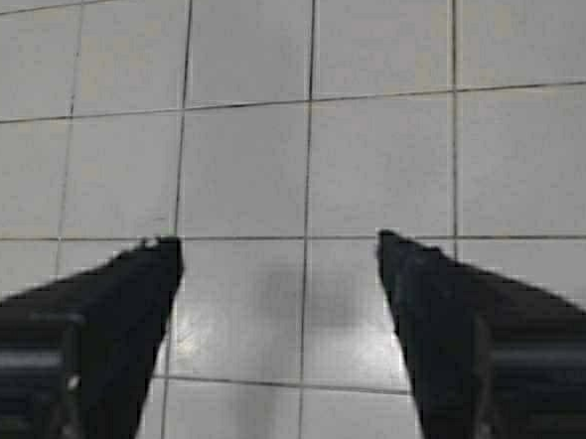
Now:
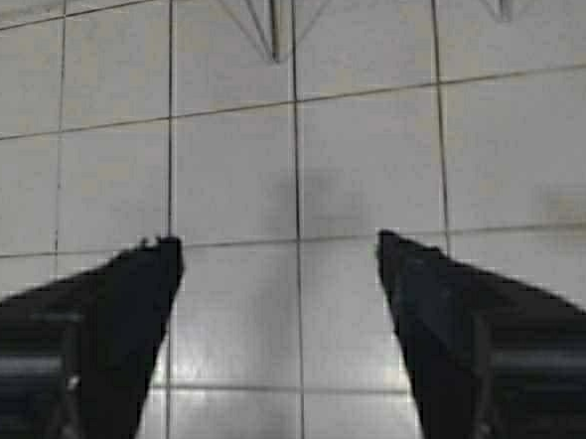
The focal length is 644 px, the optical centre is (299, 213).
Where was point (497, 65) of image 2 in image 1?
out of view
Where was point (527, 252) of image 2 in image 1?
[529, 107]
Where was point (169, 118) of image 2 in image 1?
out of view
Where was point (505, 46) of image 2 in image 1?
out of view
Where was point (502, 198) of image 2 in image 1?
[507, 58]
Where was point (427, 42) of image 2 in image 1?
out of view
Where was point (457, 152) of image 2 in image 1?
[466, 17]
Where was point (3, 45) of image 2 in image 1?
out of view
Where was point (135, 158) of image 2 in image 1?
[155, 26]
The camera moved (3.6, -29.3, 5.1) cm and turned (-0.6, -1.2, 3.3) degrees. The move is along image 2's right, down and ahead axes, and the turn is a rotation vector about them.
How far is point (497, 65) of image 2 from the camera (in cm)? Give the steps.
Match in image 1: out of view, so can't triangulate
Depth: about 115.3 cm
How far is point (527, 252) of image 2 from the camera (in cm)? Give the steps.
Match in image 1: (529, 107)
Lens distortion: small
With the camera's turn undone = (529, 107) rotated by (0.6, 1.2, -3.3) degrees = (538, 86)
Parallax in y = 86 - 252 = -166 px
Pixels from centre = 86 - 213 = -127 px
Depth = (focal length * move down - pixels from centre * move ahead) / parallax = (644 * (-29.3) - (-127) * 5.1) / (-166) = (-18869.2 - (-647.7)) / (-166) = -18221.5 / (-166) = 109.8 cm
